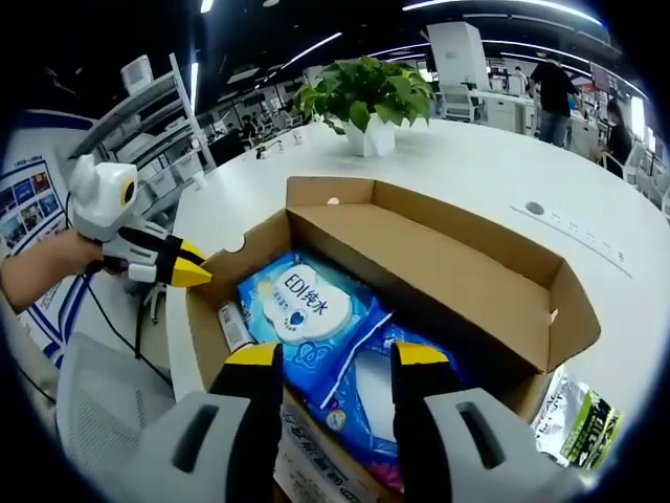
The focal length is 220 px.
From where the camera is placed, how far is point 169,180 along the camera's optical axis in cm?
169.8

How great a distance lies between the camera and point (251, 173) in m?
0.83

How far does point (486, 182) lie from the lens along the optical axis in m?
0.35

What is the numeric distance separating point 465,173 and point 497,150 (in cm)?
22.9

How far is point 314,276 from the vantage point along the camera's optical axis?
23.1cm

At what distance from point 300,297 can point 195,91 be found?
6.50 meters

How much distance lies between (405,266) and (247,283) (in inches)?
7.56

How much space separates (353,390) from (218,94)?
713.4cm

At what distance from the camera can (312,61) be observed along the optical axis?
188.16 inches

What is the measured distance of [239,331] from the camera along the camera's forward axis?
0.692 ft

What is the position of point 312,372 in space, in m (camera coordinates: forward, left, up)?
(0.151, 0.018, -0.097)

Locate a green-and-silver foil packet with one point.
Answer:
(578,421)

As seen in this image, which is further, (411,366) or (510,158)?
(510,158)

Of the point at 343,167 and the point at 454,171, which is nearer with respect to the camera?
the point at 454,171

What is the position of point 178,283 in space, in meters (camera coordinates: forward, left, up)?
(0.183, 0.162, -0.037)

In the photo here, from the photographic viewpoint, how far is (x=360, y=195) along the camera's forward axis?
0.33 m

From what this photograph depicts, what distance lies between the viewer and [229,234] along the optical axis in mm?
459

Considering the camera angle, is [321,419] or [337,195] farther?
[337,195]
